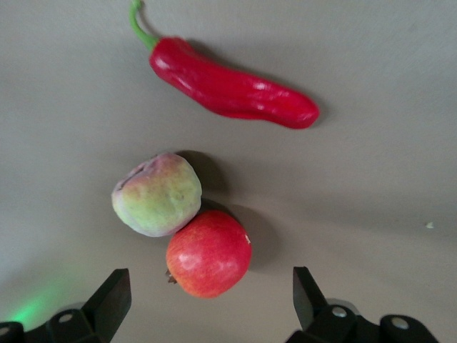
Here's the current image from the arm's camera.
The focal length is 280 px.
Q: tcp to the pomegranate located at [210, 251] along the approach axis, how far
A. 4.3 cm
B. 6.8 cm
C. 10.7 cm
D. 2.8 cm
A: B
